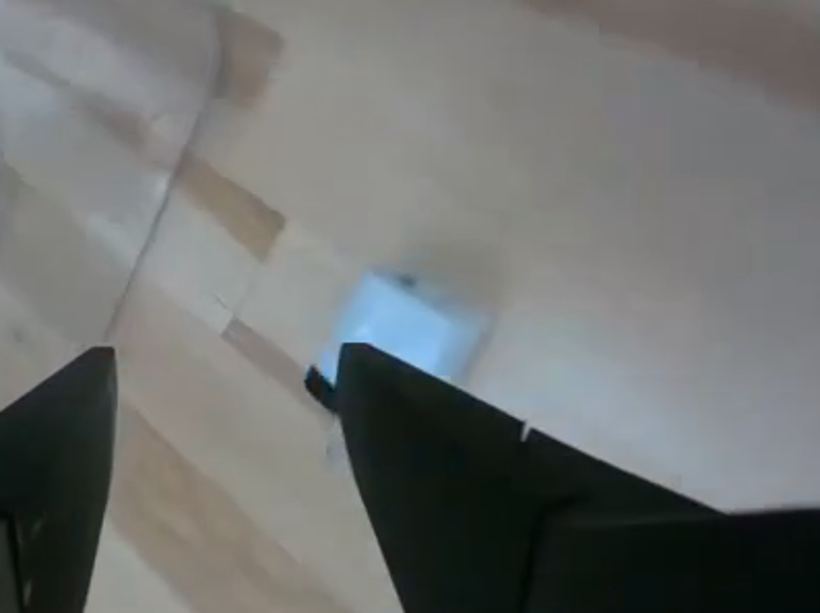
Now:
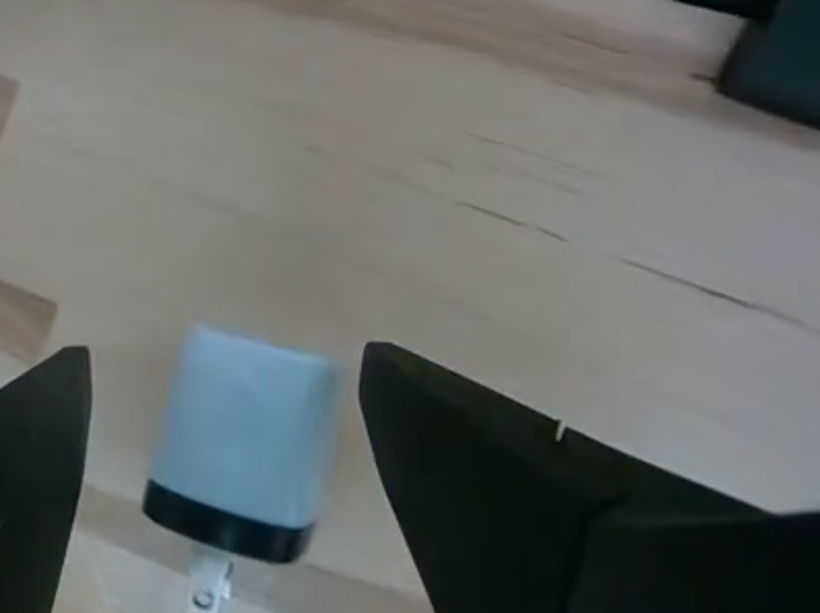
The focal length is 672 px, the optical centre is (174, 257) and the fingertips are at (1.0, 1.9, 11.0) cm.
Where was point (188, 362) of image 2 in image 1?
[358, 300]
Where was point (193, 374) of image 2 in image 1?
[359, 310]
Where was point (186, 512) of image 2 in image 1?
[331, 396]
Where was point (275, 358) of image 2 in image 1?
[421, 314]
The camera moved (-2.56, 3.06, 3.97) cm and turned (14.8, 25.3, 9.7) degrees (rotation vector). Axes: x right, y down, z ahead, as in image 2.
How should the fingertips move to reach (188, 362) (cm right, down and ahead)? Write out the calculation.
Same point in image 1: (358, 300)
Lens distortion: small
Corrected for the turn = (358, 300) rotated by (-14.8, -25.3, -9.7) degrees = (77, 473)
Disparity in x = 77 - 188 = -111 px
Pixels from centre = 77 - 174 = -97 px
Depth = (focal length * move right - pixels from centre * move ahead) / disparity = (672 * (-2.56) - (-97) * 3.97) / (-111) = (-1720.32 - (-385.09)) / (-111) = -1335.23 / (-111) = 12.0 cm
Right of the camera = (x - centre x) * depth / focal length = (188 - 174) * 12.0 / 672 = 0.2 cm
Down from the camera = (y - centre y) * depth / focal length = (362 - 257) * 12.0 / 672 = 1.9 cm
Offset = (right, down, depth) - fingertips = (0.2, 1.9, 12.0) - (1.0, 1.9, 11.0) = (-0.8, 0.0, 1.0) cm
Would closing now pinch that exact spot? maybe
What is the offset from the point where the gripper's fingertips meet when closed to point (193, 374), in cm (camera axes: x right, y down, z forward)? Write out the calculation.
Same point in image 1: (359, 310)
Lens distortion: small
Corrected for the turn = (359, 310) rotated by (-14.8, -25.3, -9.7) degrees = (80, 483)
Disparity in x = 80 - 193 = -113 px
Pixels from centre = 80 - 174 = -94 px
Depth = (focal length * move right - pixels from centre * move ahead) / disparity = (672 * (-2.56) - (-94) * 3.97) / (-113) = (-1720.32 - (-373.18)) / (-113) = -1347.14 / (-113) = 11.9 cm
Right of the camera = (x - centre x) * depth / focal length = (193 - 174) * 11.9 / 672 = 0.3 cm
Down from the camera = (y - centre y) * depth / focal length = (374 - 257) * 11.9 / 672 = 2.1 cm
Offset = (right, down, depth) - fingertips = (0.3, 2.1, 11.9) - (1.0, 1.9, 11.0) = (-0.7, 0.2, 0.9) cm
Would closing now pinch that exact spot? maybe
